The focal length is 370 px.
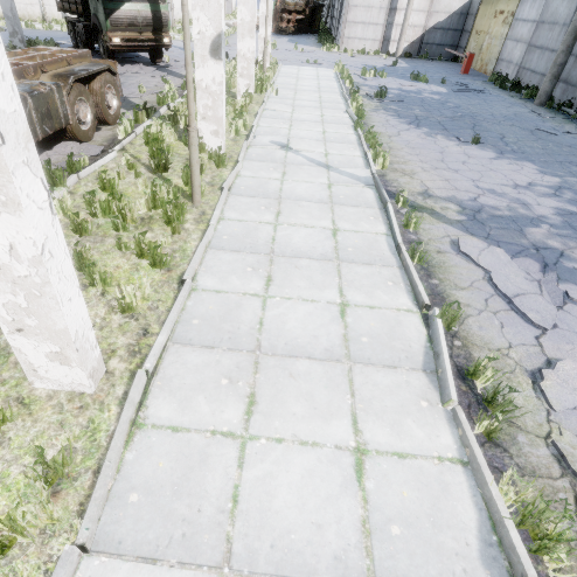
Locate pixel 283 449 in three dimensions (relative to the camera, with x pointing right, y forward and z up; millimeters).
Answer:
(-55, 3246, -1399)

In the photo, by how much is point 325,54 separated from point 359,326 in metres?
28.2

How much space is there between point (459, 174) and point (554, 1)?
1573 centimetres

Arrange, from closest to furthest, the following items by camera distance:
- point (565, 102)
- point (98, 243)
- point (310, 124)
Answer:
1. point (98, 243)
2. point (310, 124)
3. point (565, 102)

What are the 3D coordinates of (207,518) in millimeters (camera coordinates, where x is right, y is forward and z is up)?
(-614, 2746, -1718)

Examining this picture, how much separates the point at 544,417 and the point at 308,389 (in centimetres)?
232

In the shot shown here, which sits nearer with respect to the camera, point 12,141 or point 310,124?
point 12,141

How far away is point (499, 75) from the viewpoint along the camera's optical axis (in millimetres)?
21654

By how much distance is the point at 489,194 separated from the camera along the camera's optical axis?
8.35 m

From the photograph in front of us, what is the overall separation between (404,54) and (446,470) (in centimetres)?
3222

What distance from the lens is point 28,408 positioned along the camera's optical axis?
129 inches

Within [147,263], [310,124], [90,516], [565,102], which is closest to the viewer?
[90,516]

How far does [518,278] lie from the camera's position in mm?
5766

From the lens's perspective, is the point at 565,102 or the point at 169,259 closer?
the point at 169,259

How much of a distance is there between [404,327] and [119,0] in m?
18.8

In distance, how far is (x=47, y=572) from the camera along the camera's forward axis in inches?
93.2

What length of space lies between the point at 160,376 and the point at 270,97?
13544 mm

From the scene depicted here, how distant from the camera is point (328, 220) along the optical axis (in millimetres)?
6740

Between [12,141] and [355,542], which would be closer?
[12,141]

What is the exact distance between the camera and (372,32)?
92.8 feet

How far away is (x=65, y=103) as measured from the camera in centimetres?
784

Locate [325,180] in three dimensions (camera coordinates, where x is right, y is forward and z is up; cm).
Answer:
(77, 822, 235)

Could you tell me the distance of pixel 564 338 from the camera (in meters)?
4.81
